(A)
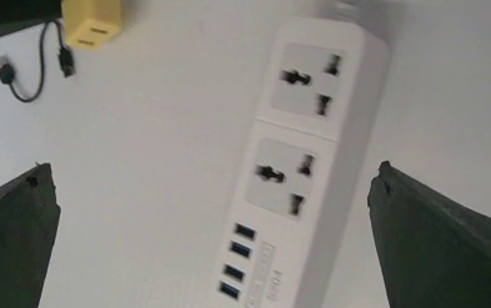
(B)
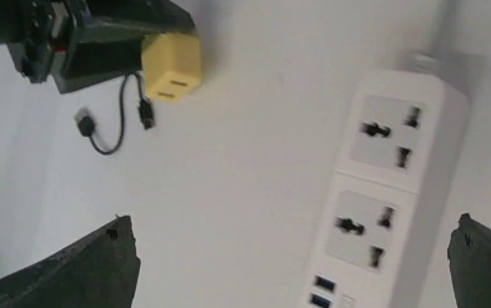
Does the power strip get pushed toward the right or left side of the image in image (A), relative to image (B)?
left
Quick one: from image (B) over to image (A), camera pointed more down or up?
down
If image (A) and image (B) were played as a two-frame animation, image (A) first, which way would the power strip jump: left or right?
right
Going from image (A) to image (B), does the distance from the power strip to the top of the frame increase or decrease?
increase
